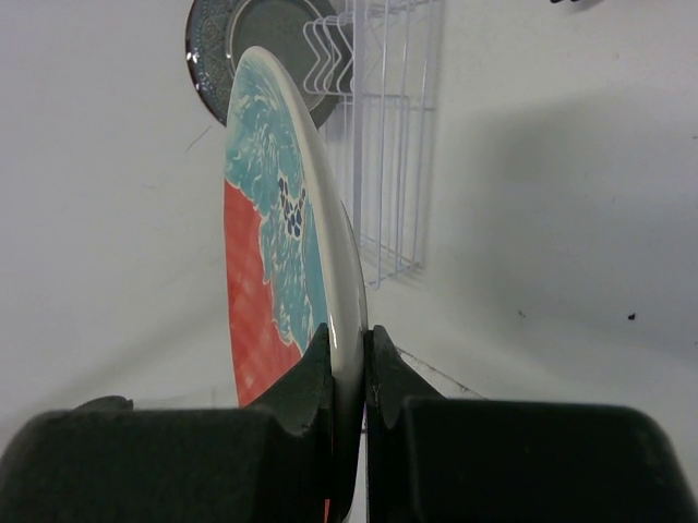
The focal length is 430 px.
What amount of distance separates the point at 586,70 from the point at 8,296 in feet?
3.048

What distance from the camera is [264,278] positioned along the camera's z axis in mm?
253

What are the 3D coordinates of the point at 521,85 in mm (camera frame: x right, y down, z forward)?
(142, -152, 362)

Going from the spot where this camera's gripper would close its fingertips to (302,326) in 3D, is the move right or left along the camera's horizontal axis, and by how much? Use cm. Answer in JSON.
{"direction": "left", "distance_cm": 2.2}

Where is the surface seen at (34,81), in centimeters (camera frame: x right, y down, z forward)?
(-53.9, -30.9, 71.5)

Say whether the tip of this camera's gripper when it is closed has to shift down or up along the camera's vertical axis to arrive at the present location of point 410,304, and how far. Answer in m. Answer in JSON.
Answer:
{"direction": "down", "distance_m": 0.031}

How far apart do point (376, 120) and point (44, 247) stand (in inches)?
25.26

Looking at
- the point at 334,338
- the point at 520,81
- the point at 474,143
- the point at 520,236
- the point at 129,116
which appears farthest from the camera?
the point at 129,116

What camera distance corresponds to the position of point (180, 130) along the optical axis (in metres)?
0.824

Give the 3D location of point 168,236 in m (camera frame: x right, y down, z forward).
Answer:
(-0.370, -0.055, 0.851)

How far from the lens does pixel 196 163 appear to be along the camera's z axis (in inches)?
33.41

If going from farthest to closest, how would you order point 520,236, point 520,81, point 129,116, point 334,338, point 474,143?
1. point 129,116
2. point 474,143
3. point 520,236
4. point 520,81
5. point 334,338

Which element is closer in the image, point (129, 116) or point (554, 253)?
point (554, 253)

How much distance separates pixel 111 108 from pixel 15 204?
0.235m

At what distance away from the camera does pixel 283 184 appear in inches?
8.47

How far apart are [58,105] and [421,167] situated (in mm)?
655

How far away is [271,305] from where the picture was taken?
0.806 ft

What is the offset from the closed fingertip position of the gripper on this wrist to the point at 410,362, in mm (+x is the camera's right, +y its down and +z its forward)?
(81, 114, 453)

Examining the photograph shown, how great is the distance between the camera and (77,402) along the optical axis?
2.740 feet

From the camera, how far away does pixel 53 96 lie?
730mm

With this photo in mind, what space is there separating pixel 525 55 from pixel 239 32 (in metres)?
0.302

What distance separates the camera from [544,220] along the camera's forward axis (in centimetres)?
36.6

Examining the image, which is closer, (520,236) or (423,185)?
(520,236)

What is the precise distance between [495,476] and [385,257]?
0.587 metres

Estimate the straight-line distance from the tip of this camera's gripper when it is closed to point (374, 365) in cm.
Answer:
4.7

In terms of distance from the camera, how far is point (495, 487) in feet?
0.100
